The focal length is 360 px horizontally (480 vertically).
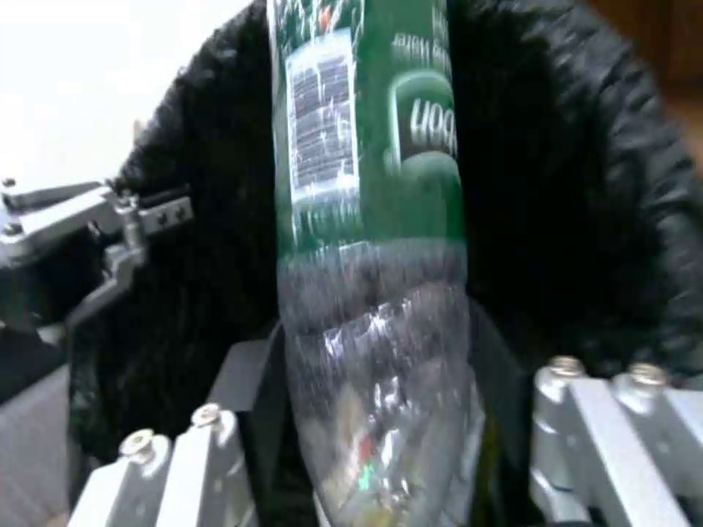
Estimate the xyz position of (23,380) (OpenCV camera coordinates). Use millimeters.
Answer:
(-440, 123, 481)

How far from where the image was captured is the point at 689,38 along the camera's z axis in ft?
2.179

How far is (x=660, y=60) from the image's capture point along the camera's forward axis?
70.8 cm

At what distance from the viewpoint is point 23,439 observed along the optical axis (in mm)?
495

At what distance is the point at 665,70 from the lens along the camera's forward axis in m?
0.713

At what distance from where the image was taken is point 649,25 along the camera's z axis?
0.681m

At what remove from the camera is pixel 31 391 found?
0.484 meters

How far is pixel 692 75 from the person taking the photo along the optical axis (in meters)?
0.674

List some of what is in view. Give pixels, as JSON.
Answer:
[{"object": "clear bottle", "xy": [370, 293]}]

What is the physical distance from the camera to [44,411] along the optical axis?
0.494 metres
